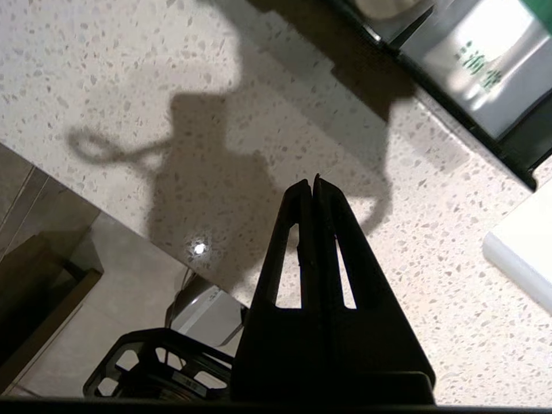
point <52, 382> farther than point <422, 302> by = 55.2 inches
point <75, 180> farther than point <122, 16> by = 1.5 inches
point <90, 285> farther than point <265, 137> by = 43.9 inches
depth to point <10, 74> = 8.1 inches
